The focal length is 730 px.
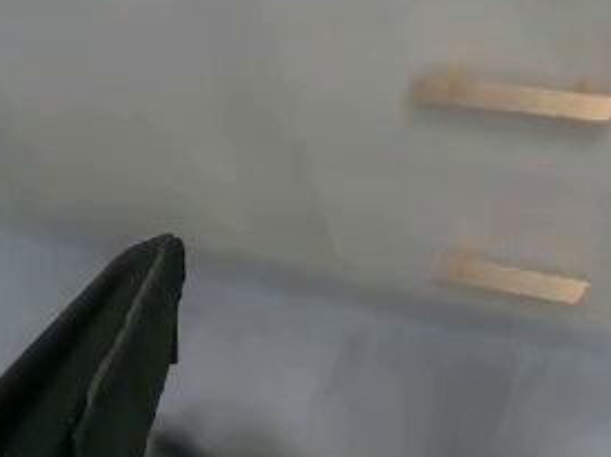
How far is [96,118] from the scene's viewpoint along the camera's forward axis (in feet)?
2.558

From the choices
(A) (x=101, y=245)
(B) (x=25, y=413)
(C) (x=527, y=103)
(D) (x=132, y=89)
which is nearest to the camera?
(B) (x=25, y=413)

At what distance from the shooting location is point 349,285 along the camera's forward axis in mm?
943

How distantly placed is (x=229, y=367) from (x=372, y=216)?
0.303m

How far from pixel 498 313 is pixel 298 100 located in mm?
393

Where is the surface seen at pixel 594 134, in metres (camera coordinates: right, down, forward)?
(0.220, -0.073, 0.533)

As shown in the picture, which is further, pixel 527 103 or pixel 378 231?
pixel 378 231

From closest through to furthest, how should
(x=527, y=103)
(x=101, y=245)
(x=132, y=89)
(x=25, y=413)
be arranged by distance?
(x=25, y=413)
(x=527, y=103)
(x=132, y=89)
(x=101, y=245)

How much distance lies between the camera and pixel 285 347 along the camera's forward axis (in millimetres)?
909

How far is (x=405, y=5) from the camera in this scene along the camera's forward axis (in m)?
0.511

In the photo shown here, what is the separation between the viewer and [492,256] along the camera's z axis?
0.707 m

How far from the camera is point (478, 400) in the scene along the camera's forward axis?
80.8cm

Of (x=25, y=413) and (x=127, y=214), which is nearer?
(x=25, y=413)

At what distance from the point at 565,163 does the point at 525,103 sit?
81 mm

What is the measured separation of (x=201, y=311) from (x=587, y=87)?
617mm

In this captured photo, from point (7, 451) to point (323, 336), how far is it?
818 millimetres

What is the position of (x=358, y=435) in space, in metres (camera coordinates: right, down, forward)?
(0.062, 0.236, 0.814)

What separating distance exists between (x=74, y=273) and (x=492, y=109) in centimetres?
71.0

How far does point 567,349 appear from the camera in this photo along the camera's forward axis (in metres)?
0.818

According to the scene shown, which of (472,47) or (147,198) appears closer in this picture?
(472,47)

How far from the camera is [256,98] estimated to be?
65.6cm

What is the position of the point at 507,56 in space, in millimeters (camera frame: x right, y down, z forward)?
(144, -122, 509)

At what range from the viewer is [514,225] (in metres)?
0.655
